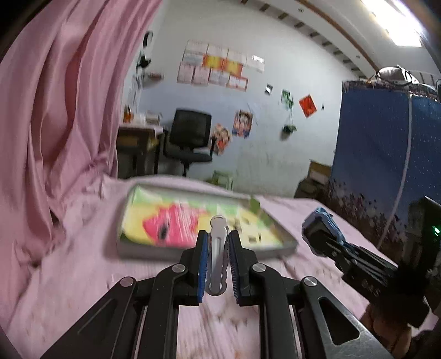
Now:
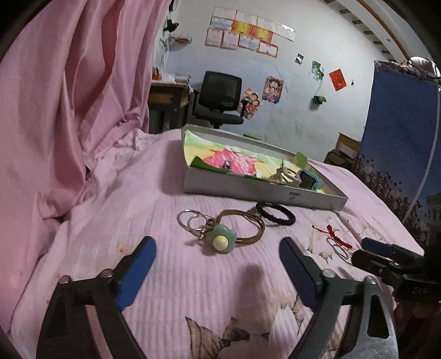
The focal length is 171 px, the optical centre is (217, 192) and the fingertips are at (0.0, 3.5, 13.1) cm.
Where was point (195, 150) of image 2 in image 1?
[141, 210]
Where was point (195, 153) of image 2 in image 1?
[140, 214]
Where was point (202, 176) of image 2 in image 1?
[132, 246]
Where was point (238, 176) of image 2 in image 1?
[162, 248]
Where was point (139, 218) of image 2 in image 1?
[81, 281]
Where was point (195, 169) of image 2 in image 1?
[123, 243]
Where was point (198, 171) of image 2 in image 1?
[127, 244]
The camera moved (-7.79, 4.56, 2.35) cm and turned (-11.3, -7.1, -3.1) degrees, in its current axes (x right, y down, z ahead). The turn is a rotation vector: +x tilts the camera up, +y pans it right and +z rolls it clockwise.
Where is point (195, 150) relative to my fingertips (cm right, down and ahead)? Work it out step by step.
Match in image 1: (141, 210)
Lens distortion: too large to triangulate
Depth ≈ 33.8 cm
Right of the camera ≈ -4.5 cm
Down from the camera ≈ -8.6 cm
Offset = (right, down, depth) − fingertips = (-4.5, -8.6, 33.8) − (0.0, 3.5, 13.1) = (-4.5, -12.1, 20.7) cm
Between the fingers? no
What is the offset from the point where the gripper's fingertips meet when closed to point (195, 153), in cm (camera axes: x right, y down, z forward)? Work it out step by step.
Match in image 1: (140, 214)
Lens distortion: too large to triangulate
Depth ≈ 32.3 cm
Right of the camera ≈ -4.3 cm
Down from the camera ≈ -7.6 cm
Offset = (right, down, depth) − fingertips = (-4.3, -7.6, 32.3) − (0.0, 3.5, 13.1) = (-4.3, -11.1, 19.2) cm
Between the fingers? no
